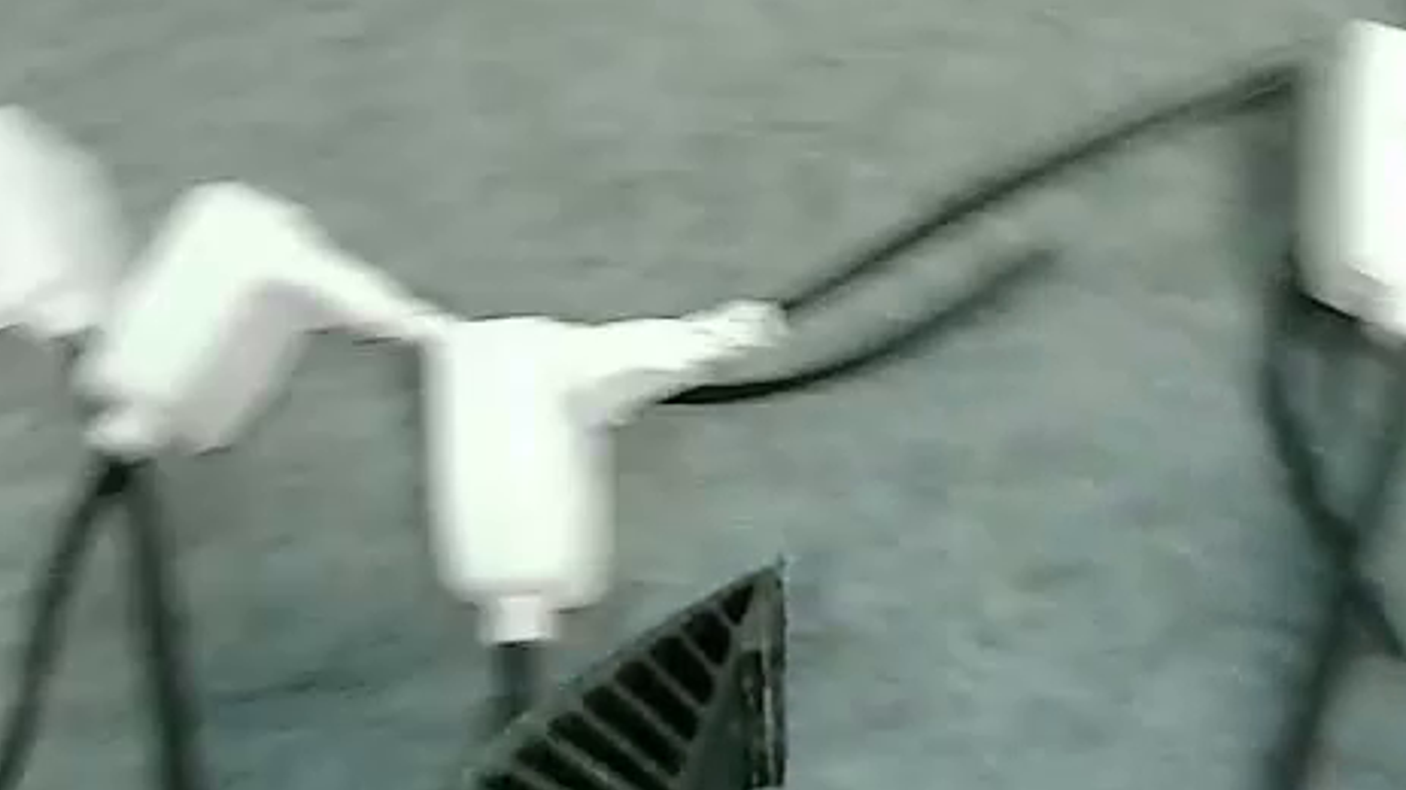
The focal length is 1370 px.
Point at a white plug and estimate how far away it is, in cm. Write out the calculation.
Location: (238, 278)
Endpoints: (175, 211), (272, 389)
Size in the image = √((272 - 175)² + (389 - 211)²) = 203 px
Real size ≈ 3.9 cm
Depth = focal length · real size / size in the image = 1370 · 3.9 / 203 = 26.3 cm
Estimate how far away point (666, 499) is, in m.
0.25
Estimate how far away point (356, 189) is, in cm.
30.1
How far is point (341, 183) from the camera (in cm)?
30.2
